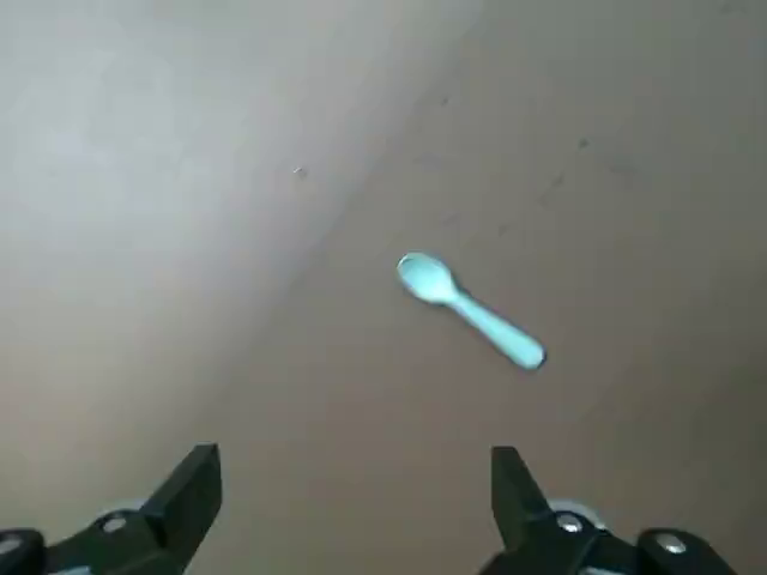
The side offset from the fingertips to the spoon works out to 3.3 inches to the right.
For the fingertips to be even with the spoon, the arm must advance 10.6 inches.
